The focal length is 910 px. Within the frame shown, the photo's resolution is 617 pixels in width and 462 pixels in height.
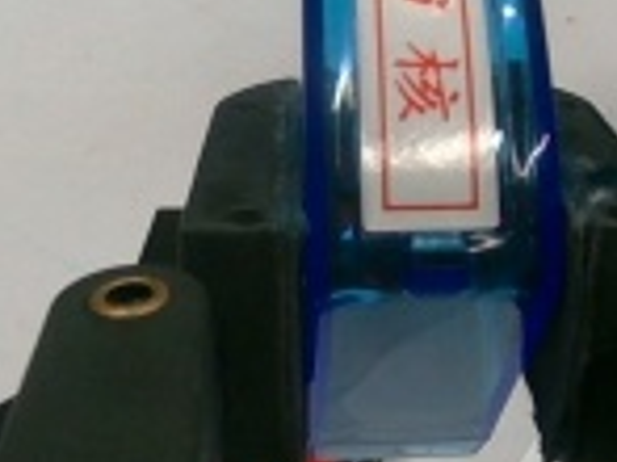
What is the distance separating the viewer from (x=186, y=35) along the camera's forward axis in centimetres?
32.8

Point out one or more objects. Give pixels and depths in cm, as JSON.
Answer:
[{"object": "stamp", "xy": [426, 136], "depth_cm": 9.1}]

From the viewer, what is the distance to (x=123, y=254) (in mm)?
253

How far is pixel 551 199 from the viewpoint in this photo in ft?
0.292

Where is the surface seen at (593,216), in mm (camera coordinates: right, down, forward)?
(26, -1, 83)

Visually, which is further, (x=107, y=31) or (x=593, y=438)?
(x=107, y=31)

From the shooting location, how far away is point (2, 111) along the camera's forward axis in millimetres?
295

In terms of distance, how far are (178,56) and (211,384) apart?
25.9 centimetres

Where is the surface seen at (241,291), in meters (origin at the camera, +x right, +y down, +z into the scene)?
(-0.006, 0.005, 0.083)

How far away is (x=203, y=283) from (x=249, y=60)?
9.62 inches

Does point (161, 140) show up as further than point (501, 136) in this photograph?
Yes

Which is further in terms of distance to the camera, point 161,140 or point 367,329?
point 161,140

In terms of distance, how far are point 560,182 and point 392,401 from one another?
0.030 meters

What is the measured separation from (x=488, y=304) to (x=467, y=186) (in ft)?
0.039

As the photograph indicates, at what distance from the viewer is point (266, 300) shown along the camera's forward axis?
0.083 metres

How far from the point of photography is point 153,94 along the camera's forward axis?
0.996ft

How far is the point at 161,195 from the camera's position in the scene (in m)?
0.270

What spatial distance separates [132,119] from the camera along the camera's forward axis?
0.294m
